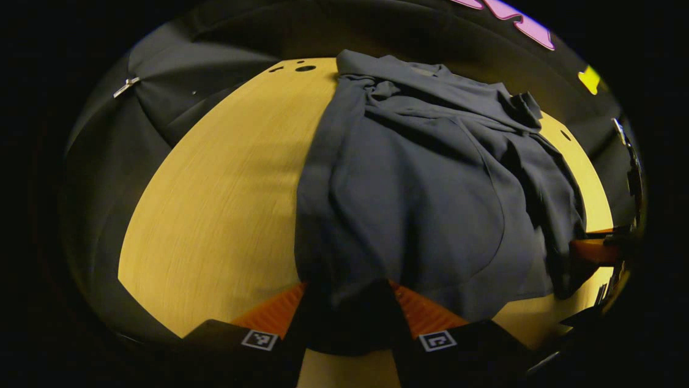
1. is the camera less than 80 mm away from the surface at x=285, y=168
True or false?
False.
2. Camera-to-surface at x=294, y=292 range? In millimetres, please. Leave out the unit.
108
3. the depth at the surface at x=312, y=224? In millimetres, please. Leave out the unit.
148
